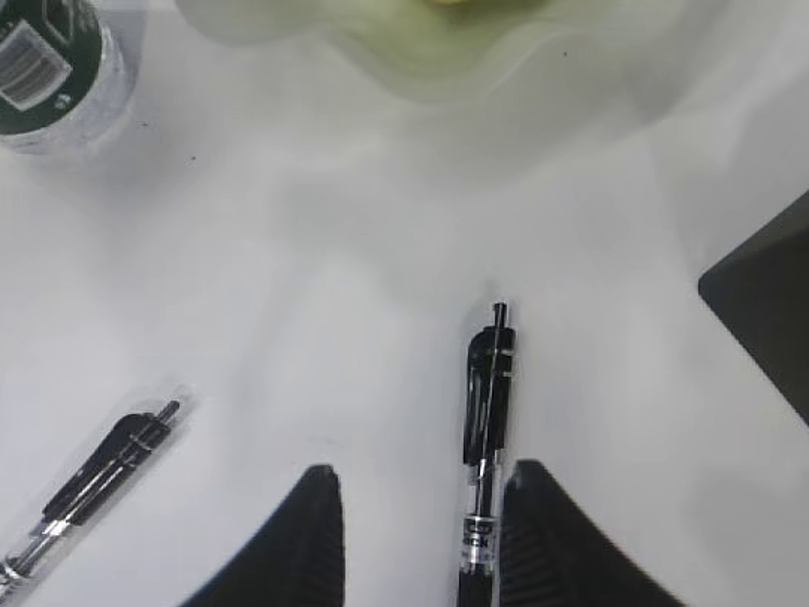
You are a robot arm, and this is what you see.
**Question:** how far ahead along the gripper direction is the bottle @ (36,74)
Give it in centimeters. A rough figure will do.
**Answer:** 14 centimeters

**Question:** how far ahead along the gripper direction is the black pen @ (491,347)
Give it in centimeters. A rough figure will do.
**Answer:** 13 centimeters

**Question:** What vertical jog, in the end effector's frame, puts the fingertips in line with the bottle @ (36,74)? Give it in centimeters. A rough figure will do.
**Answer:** 5 centimeters up

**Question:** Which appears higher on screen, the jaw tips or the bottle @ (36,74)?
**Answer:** the bottle @ (36,74)

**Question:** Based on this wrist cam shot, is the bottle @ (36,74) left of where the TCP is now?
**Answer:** yep

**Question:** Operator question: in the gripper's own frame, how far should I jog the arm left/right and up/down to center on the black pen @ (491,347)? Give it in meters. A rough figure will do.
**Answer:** 0.03 meters right; 0.04 meters down

